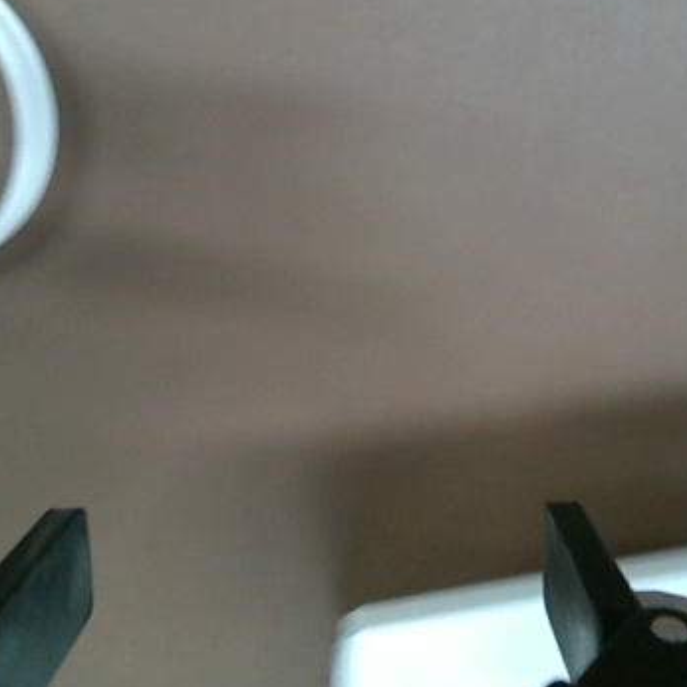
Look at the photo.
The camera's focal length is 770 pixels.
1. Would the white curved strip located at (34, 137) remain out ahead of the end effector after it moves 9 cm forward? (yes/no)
Yes
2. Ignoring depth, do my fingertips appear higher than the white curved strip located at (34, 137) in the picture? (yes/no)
No
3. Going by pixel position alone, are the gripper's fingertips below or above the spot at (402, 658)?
Above
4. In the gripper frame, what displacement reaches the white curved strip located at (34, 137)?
5.5 in to the left, 3.5 in up, 7.4 in forward
